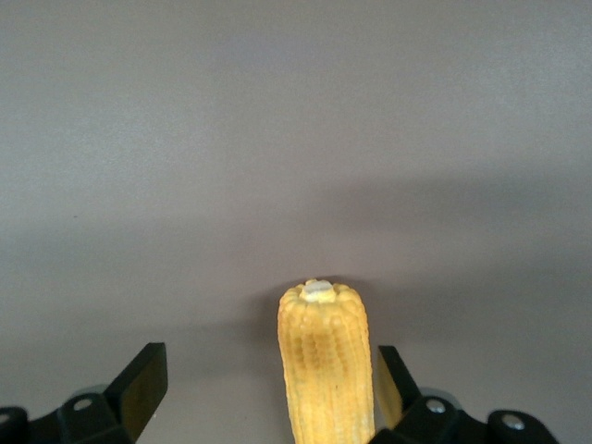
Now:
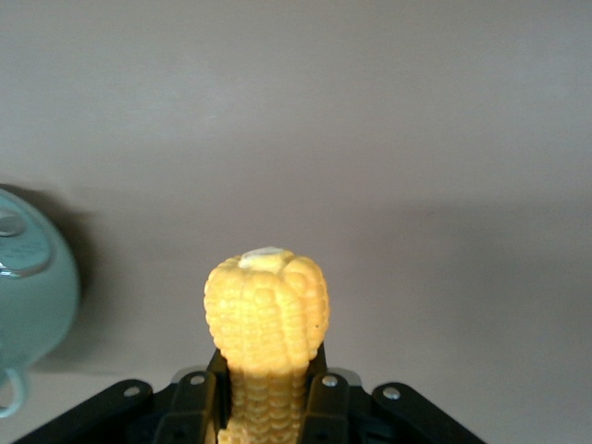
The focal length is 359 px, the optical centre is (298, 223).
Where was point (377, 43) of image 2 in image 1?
[225, 100]
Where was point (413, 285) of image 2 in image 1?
out of view
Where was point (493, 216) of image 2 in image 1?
[471, 384]
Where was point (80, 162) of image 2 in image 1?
out of view
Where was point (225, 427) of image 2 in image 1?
moved
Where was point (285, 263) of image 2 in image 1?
moved
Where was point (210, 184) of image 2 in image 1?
out of view
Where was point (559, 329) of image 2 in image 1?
out of view
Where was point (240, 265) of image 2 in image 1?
moved
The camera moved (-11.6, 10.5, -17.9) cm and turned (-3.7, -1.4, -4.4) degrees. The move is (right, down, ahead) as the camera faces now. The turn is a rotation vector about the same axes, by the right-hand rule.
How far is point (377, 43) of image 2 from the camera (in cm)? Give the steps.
Match in image 1: (225, 100)
Lens distortion: small
With the camera's turn undone = (225, 100) rotated by (3.7, 1.4, 4.4) degrees = (243, 69)
Shift in x = 243 - 377 = -134 px
Pixels from centre = 243 - 298 = -55 px
Depth = (focal length * move right - pixels from centre * move ahead) / shift = (359 * (-11.6) - (-55) * (-17.9)) / (-134) = (-4164.4 - 984.5) / (-134) = -5148.9 / (-134) = 38.4 cm
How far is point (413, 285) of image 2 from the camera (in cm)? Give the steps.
Match in image 1: out of view, so can't triangulate
Depth by eye ≈ 43.9 cm
